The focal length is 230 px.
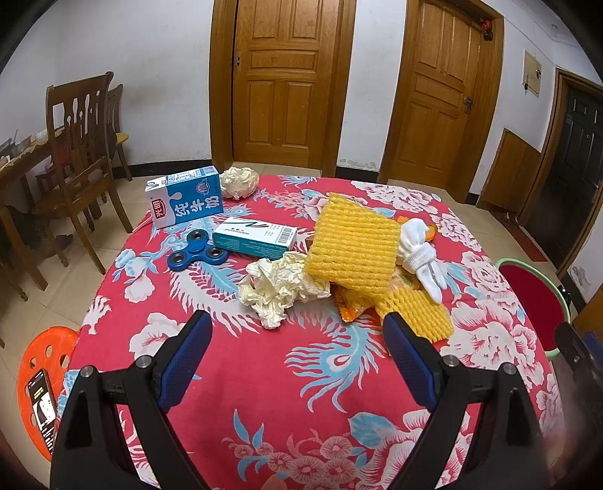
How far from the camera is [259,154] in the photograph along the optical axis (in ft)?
6.177

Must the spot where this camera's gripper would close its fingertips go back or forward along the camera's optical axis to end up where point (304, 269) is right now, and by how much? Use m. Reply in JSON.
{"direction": "forward", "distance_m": 0.050}

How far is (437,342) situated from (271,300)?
0.168m

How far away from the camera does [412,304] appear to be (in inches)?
7.64

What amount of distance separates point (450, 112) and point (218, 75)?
1.955 m

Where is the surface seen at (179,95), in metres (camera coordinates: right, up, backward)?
(-0.902, 1.168, -1.300)

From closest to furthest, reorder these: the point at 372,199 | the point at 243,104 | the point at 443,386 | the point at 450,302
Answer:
the point at 443,386 → the point at 450,302 → the point at 372,199 → the point at 243,104

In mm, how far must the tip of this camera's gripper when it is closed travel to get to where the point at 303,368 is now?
73

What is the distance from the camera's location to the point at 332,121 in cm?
147.2

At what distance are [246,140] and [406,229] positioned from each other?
76.04 inches

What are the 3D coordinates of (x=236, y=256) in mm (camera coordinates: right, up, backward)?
(-73, -8, -265)

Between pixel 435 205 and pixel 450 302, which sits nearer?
pixel 450 302

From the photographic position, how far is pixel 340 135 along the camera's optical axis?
1.541 m

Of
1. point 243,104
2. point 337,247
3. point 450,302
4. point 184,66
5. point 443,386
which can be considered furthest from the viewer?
point 243,104

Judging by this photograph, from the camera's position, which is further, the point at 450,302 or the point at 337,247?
the point at 450,302

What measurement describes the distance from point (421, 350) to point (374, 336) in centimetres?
12.6

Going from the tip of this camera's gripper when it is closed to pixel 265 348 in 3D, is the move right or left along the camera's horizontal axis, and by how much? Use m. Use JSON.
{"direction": "left", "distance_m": 0.027}

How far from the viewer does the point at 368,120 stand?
1.444 m

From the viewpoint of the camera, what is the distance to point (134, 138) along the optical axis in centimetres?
148.2

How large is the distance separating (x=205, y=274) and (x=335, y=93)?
1.596 m

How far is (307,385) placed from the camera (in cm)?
15.8

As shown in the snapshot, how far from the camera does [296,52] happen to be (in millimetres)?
1292

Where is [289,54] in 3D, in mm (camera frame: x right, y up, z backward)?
(-73, 1495, -1305)

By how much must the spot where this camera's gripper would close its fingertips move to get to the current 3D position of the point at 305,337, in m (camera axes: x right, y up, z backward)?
(0.006, -0.042, -0.062)

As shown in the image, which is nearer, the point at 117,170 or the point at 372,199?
the point at 372,199

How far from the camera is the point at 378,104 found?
1.352 metres

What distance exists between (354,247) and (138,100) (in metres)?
2.114
